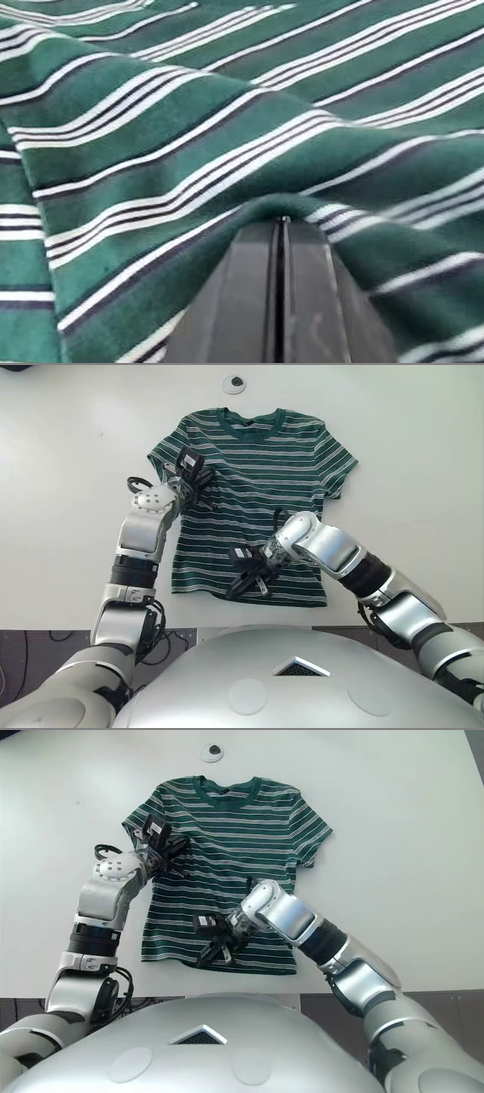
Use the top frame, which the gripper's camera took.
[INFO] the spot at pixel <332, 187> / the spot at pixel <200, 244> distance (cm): 3.7
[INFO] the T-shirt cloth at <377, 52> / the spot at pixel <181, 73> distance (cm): 7.2
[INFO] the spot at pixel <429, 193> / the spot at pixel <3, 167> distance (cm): 12.0
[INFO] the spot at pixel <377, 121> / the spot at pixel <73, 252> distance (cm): 9.5
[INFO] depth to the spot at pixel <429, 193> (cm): 8.6
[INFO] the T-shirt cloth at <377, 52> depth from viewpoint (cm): 12.8
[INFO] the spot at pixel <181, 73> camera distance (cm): 11.6
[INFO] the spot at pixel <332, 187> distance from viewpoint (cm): 9.2
